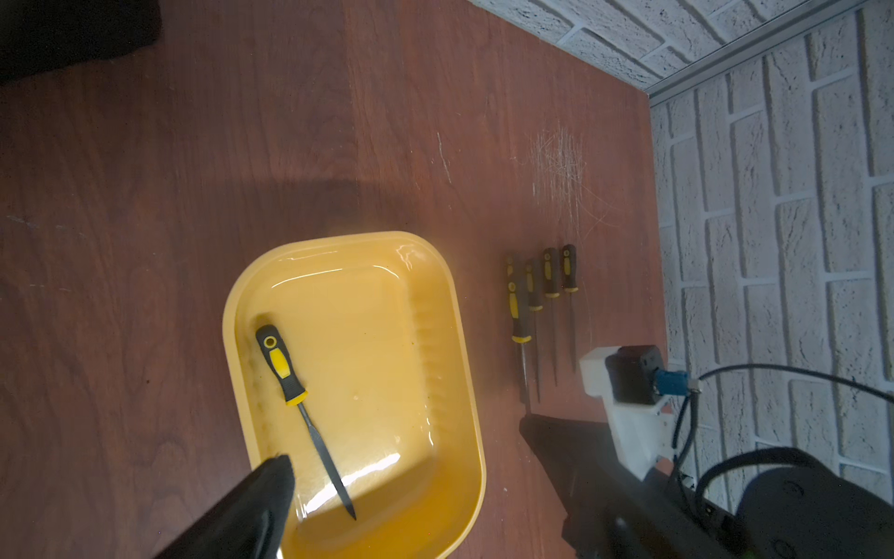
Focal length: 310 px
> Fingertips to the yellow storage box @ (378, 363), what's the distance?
208 millimetres.
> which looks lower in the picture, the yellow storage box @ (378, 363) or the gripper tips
The gripper tips.
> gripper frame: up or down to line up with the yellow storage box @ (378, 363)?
Down.
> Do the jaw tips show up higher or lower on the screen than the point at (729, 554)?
Higher.
